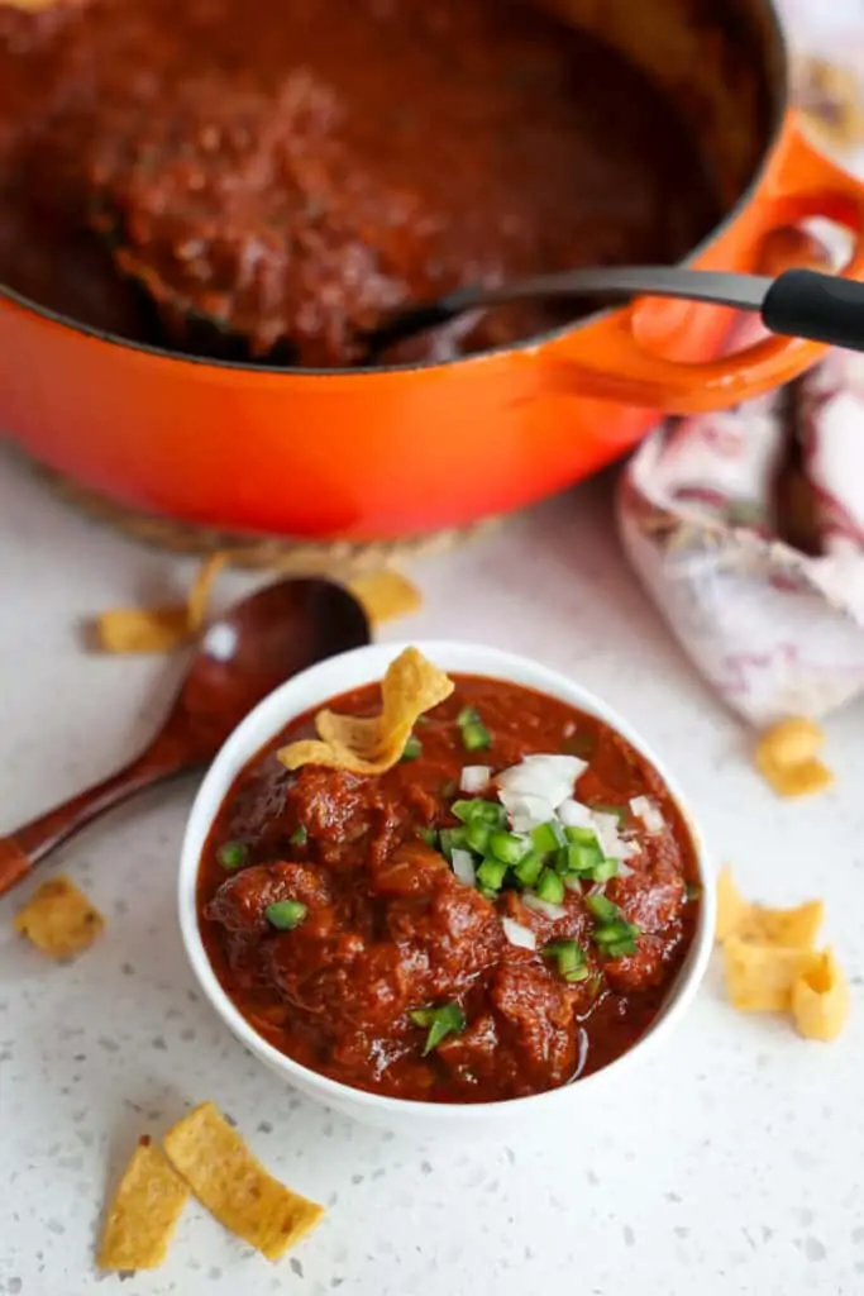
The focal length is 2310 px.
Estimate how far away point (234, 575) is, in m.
0.622
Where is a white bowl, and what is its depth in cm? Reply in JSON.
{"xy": [377, 1104], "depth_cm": 47.0}
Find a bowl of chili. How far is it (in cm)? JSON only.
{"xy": [447, 900], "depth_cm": 48.0}
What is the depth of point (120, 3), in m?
0.679
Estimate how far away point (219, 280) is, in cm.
59.3
